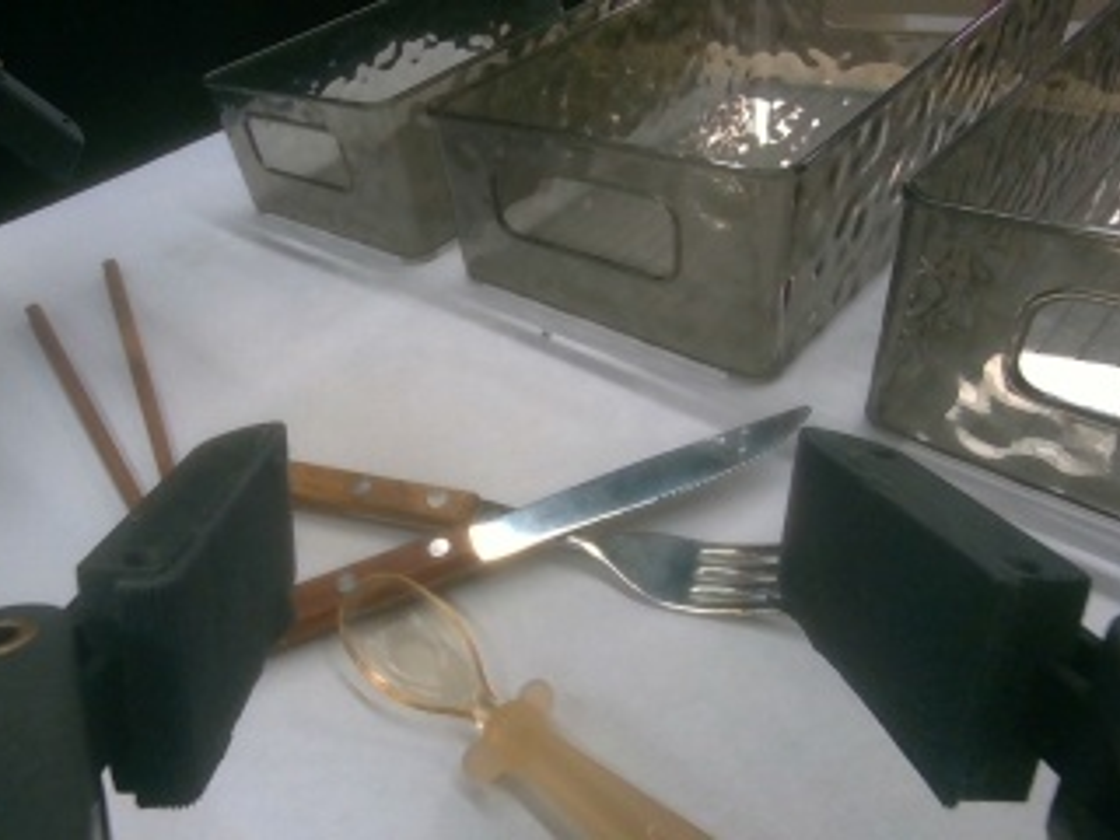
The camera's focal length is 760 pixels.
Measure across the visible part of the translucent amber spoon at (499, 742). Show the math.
Physical size ~ 2.7 cm
Opposite edges: (470, 774), (548, 690)
Apparent size = sqrt((548 - 470)**2 + (774 - 690)**2) = 115 px
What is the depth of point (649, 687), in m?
0.185
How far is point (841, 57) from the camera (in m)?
0.424
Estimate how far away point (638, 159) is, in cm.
23.7
